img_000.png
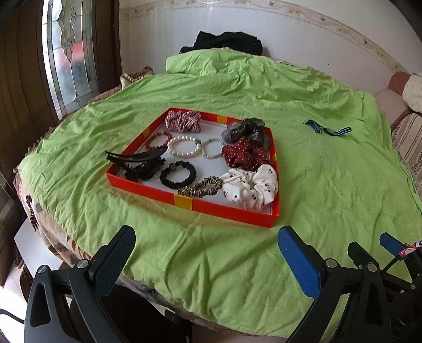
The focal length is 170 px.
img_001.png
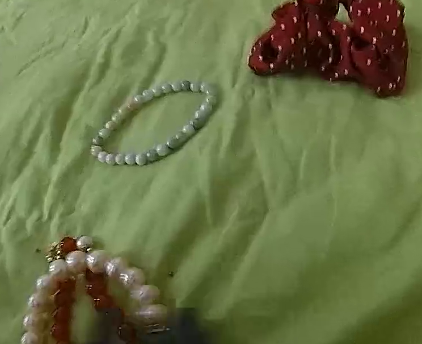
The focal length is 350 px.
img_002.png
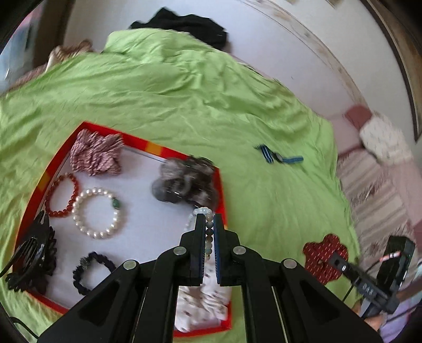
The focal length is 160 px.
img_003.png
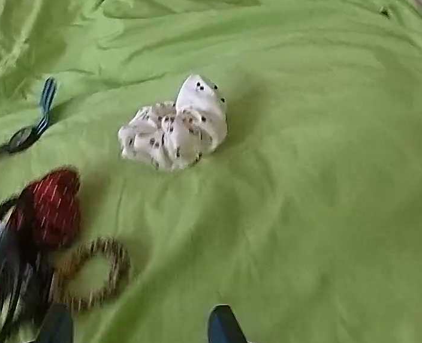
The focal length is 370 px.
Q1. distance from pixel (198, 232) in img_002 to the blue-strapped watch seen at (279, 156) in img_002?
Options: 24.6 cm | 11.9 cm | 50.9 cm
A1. 50.9 cm

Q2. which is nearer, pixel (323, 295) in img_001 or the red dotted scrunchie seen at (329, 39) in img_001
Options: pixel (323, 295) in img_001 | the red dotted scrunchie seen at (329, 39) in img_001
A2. pixel (323, 295) in img_001

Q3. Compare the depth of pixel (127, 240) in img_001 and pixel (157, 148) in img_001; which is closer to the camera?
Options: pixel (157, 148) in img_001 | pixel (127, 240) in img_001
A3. pixel (127, 240) in img_001

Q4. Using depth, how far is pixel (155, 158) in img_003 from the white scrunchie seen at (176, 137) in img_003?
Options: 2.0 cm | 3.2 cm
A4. 3.2 cm

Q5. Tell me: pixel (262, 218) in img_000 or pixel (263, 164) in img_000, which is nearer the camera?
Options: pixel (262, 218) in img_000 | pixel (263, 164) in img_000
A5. pixel (262, 218) in img_000

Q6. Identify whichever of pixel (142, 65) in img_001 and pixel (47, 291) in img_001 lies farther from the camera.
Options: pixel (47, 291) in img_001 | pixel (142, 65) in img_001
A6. pixel (142, 65) in img_001

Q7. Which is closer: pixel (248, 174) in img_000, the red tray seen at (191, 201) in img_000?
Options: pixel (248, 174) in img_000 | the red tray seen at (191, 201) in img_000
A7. the red tray seen at (191, 201) in img_000

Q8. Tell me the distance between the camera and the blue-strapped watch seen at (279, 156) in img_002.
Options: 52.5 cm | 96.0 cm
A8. 52.5 cm

